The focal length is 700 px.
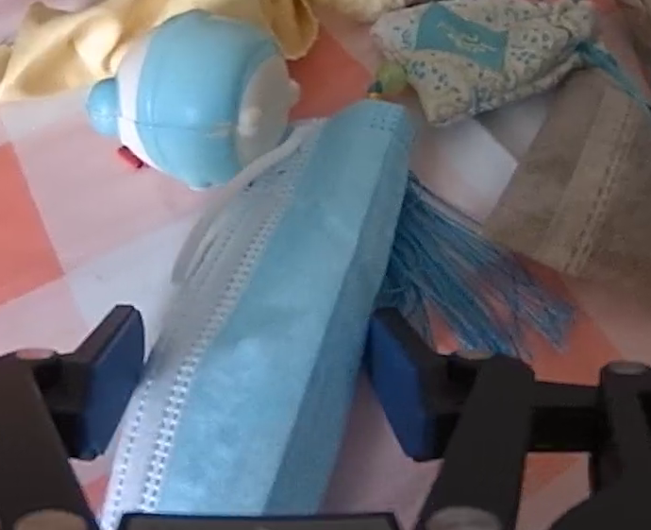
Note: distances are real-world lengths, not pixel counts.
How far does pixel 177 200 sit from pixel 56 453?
5.00 inches

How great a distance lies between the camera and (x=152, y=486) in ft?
0.457

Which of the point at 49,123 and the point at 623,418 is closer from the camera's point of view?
the point at 623,418

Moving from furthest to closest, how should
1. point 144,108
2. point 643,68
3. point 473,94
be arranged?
point 643,68 > point 473,94 > point 144,108

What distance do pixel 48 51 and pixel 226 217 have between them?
3.17 inches

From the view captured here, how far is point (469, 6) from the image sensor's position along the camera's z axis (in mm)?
217

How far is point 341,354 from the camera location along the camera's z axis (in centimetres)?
15.0

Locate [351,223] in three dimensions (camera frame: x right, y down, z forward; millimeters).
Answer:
(6, -10, 165)

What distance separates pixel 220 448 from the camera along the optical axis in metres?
0.137

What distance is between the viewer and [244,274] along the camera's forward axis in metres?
0.163

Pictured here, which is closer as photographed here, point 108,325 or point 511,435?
point 511,435

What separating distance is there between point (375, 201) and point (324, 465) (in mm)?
65

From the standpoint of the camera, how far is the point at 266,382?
14.2cm

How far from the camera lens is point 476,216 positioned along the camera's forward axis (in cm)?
19.3

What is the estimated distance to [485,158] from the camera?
0.662 ft

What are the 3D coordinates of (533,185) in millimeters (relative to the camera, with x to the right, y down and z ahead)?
(55, -20, 180)

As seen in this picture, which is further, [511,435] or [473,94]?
[473,94]

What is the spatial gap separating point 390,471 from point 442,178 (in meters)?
0.086

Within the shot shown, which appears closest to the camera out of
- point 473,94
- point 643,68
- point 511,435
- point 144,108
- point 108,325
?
point 511,435

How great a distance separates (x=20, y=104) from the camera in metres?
0.213

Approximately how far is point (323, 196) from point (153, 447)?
71mm

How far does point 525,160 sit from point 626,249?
3.9cm

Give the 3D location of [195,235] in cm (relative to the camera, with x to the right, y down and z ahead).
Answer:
(-3.5, -0.8, 18.9)
